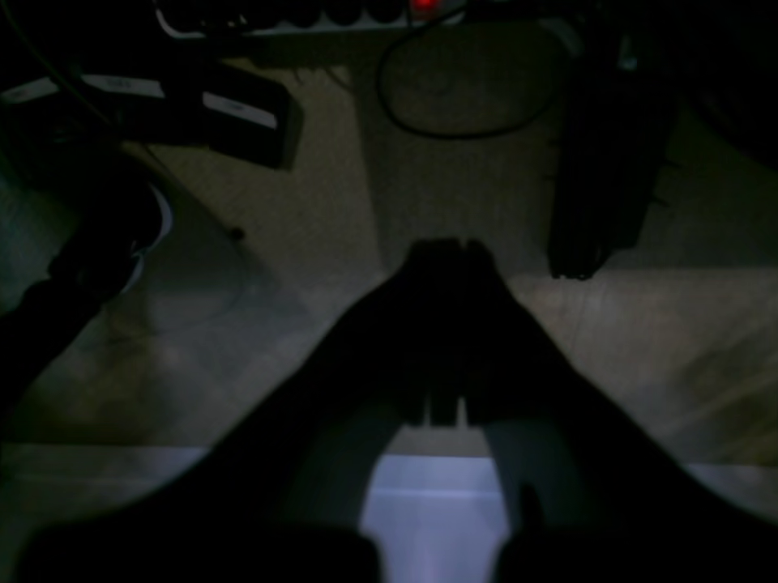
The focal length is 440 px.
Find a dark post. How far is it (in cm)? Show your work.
Location: (600, 186)
Opposite edges: (558, 163), (656, 178)
Size in the image = sqrt((656 - 558)**2 + (178 - 163)**2) = 99 px
Real size ~ 12.2 cm
Distance = focal length * real size / size in the image = 440 * 12.2 / 99 = 54.2 cm
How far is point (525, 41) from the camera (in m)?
0.480
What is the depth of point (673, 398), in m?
0.895
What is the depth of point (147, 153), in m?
0.597
